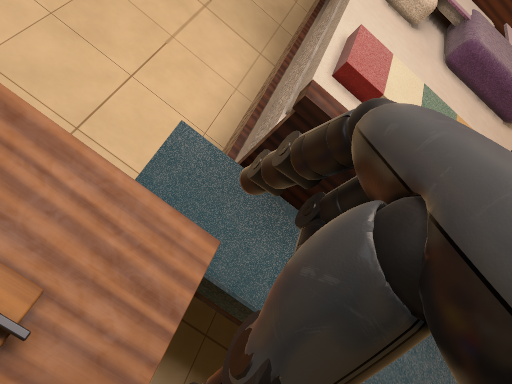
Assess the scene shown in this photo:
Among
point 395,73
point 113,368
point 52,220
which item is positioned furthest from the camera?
point 395,73

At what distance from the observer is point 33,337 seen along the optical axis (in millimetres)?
594

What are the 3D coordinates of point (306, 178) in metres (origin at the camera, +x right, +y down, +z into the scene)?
(0.019, -0.005, 0.170)

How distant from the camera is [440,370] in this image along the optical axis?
1.505m

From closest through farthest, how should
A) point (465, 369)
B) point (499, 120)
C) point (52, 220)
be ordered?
point (465, 369), point (52, 220), point (499, 120)

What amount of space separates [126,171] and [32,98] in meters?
0.439

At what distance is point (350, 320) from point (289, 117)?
4.067 ft

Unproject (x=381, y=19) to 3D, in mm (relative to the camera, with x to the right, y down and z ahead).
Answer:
(595, -817, 2099)

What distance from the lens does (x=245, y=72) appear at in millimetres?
2508

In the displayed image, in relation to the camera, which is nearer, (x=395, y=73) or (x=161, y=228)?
(x=161, y=228)

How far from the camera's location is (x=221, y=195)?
1.321 m

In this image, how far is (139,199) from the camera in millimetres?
783

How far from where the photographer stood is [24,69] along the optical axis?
1724mm

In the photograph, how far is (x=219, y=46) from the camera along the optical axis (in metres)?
2.485

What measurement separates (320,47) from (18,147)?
1382mm

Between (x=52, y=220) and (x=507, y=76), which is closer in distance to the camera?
(x=52, y=220)

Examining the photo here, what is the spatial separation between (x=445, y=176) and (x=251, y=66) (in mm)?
2587

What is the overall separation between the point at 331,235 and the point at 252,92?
243.3cm

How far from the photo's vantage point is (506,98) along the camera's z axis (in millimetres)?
2281

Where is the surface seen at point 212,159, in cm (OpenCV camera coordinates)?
(-13.4, -10.0, 136.7)

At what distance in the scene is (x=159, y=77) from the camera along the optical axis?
2112mm

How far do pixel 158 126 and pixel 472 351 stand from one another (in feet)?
6.514

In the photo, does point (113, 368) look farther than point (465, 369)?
Yes
